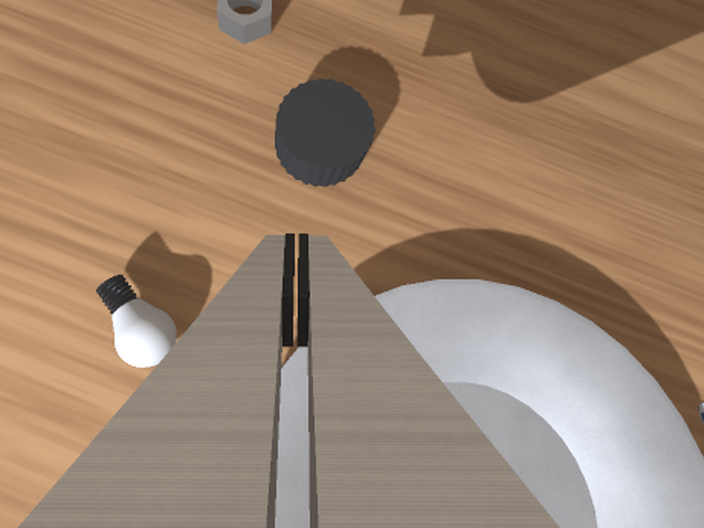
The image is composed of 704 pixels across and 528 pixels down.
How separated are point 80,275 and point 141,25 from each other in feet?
0.410

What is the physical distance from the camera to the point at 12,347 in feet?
0.571

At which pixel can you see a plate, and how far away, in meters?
[547,431], 0.206 meters

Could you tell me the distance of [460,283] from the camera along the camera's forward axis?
195 mm

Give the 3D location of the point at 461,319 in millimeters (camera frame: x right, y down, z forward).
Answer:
(44, 22, 197)

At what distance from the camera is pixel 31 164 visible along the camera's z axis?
188mm

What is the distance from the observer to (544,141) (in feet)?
0.784

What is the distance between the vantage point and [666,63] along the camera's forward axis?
263mm

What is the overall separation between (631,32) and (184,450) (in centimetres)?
30.8

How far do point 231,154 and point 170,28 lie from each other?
7.4 cm

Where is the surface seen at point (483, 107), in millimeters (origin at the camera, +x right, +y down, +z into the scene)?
(65, -79, 236)

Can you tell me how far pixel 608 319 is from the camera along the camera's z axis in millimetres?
226

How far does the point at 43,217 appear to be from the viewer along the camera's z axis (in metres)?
0.185

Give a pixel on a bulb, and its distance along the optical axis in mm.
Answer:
(136, 324), 165 mm

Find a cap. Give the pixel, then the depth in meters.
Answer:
(322, 132), 0.194 meters

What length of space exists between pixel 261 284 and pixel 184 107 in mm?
152

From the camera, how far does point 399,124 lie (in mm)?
226
